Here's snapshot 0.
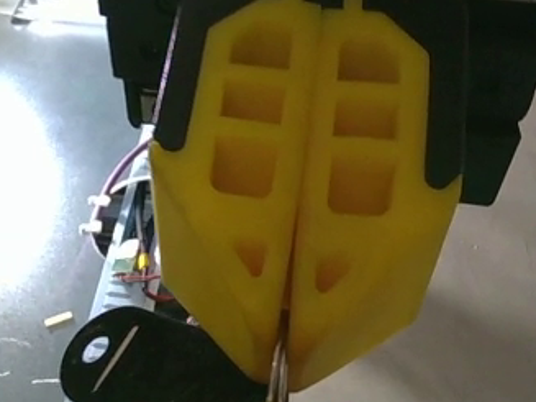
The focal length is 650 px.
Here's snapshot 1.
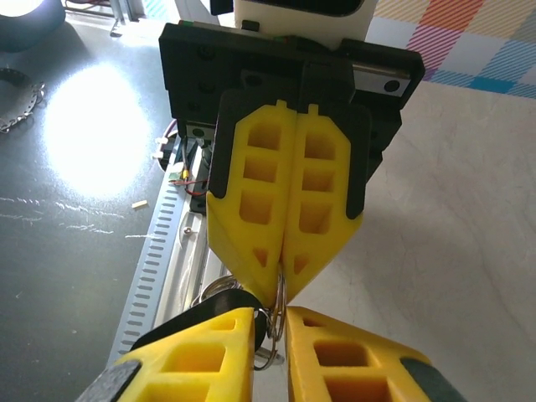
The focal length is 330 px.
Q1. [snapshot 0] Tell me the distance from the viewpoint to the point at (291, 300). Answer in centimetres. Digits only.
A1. 9.6

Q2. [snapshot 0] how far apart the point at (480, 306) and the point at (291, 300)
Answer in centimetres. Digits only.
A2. 45.9

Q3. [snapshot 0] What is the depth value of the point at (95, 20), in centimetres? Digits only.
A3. 70.0

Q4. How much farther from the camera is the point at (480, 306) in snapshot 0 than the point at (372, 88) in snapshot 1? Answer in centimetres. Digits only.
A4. 38.5

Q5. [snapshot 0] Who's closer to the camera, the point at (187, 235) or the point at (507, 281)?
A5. point at (187, 235)

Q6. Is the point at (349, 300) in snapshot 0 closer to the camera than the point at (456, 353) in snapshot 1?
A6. yes

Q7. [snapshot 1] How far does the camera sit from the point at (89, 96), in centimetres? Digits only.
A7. 54.8

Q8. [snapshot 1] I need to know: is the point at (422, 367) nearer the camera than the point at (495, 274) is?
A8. yes

